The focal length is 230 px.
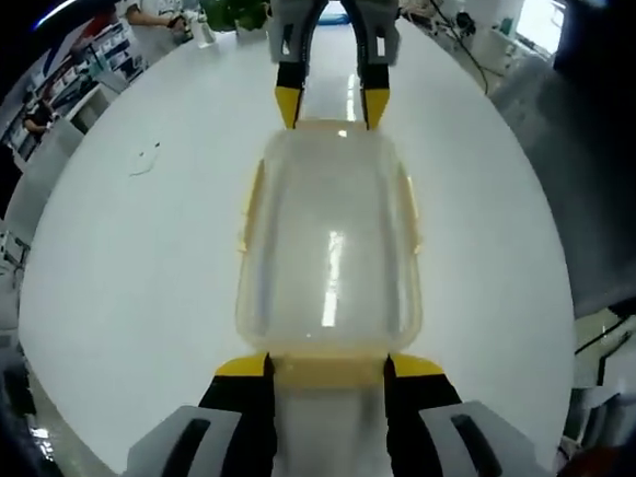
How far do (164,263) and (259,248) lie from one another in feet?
0.36

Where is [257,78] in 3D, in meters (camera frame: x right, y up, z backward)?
(-0.114, 0.298, -0.345)

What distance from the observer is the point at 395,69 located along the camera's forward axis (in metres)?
0.34

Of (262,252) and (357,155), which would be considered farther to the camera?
(357,155)

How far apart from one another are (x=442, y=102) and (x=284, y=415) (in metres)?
0.45

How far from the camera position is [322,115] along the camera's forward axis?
0.27 meters

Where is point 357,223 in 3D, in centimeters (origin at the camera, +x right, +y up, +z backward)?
(3.2, 1.2, -18.8)

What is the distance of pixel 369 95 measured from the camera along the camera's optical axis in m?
0.16

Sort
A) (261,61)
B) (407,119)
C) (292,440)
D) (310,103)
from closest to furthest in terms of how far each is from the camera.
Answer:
(292,440)
(407,119)
(310,103)
(261,61)

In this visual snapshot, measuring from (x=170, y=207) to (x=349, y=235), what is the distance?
20.4 centimetres

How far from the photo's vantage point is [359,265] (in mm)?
172

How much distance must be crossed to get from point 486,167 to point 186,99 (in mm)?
528

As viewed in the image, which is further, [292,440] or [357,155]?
[357,155]

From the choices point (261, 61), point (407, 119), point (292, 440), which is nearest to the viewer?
point (292, 440)

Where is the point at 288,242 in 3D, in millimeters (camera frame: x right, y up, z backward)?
(-24, -3, -184)

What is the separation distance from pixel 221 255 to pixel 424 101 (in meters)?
0.35

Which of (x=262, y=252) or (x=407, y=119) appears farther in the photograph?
(x=407, y=119)

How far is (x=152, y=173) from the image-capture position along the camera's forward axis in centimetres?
25.8

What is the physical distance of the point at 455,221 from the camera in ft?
0.65

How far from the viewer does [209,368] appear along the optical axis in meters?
0.15

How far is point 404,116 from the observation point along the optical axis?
0.882ft

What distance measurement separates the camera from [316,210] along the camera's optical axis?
0.20m

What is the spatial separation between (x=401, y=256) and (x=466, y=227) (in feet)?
0.28
